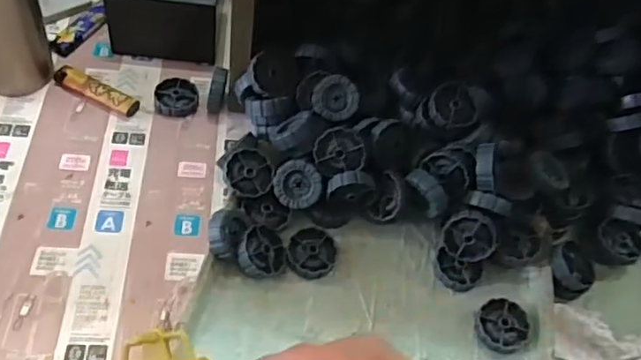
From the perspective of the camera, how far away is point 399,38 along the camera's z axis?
57.3 centimetres

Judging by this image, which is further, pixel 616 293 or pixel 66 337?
pixel 616 293

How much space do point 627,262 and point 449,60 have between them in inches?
9.08

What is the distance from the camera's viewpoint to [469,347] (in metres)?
0.441

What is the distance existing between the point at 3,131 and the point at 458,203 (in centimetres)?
38.0

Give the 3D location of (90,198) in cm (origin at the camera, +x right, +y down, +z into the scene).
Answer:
(-18.4, 1.4, 47.6)

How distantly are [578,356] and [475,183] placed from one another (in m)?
0.148

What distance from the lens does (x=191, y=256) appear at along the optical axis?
1.514 feet

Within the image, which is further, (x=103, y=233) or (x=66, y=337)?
(x=103, y=233)

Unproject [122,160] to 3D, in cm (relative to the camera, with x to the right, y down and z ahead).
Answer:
(-16.7, -1.7, 50.3)

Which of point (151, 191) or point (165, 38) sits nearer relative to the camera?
point (151, 191)

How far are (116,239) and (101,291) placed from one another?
0.044 m

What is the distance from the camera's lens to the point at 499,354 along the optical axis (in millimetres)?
440

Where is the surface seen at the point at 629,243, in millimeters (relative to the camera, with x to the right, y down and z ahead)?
(253, 52, 496)

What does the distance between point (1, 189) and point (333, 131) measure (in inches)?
10.44

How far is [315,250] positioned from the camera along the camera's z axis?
18.21 inches

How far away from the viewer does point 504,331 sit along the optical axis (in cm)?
44.4

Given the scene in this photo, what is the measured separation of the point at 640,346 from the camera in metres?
0.456

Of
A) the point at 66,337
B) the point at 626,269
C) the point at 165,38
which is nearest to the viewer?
the point at 66,337

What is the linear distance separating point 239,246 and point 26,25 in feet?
0.851

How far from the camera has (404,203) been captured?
46.8cm

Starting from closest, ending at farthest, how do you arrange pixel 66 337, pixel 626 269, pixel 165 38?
pixel 66 337 → pixel 626 269 → pixel 165 38

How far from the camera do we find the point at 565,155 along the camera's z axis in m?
0.553
